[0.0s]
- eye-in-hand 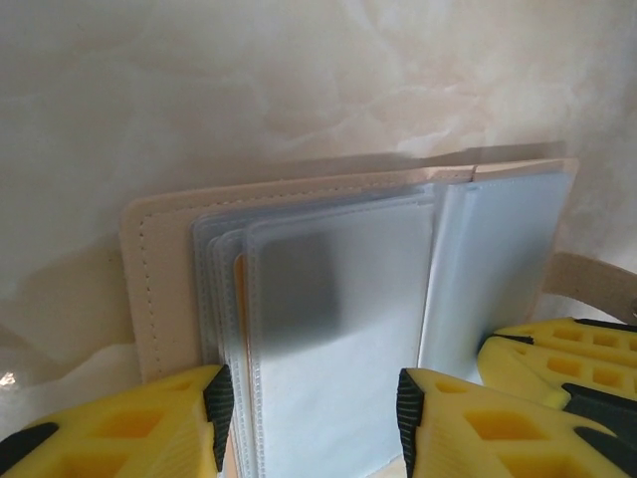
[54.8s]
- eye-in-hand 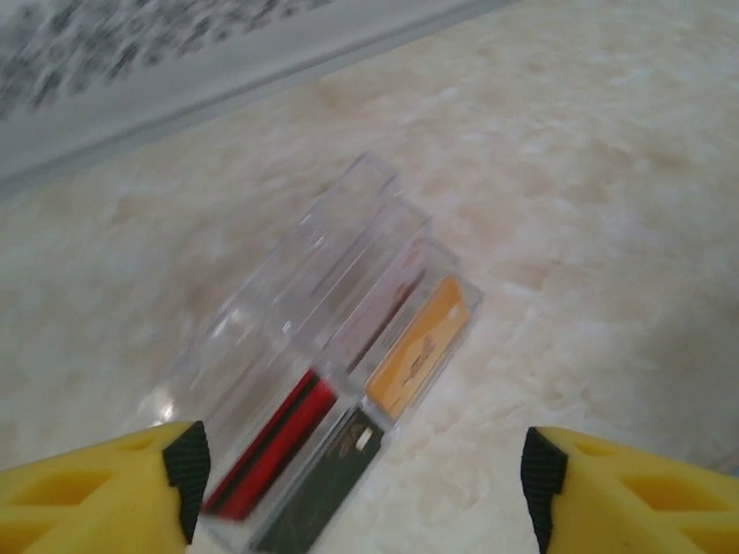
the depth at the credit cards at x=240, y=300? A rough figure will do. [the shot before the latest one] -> 96 millimetres
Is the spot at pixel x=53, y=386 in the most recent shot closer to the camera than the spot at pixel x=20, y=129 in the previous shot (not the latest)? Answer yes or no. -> no
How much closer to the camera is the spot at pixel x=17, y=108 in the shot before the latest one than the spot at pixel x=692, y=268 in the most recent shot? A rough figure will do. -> 264 millimetres
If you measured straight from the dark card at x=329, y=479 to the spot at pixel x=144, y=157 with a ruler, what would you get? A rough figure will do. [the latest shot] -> 294 millimetres
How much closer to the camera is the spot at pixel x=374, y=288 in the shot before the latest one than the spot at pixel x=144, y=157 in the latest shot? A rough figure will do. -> 257 millimetres
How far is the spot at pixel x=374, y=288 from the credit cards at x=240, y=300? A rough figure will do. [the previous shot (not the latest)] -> 42 millimetres
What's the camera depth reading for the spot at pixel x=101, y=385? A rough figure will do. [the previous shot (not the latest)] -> 89 millimetres
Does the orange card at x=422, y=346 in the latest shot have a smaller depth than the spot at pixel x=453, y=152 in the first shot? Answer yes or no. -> no
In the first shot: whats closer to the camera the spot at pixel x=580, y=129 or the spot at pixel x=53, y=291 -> the spot at pixel x=53, y=291
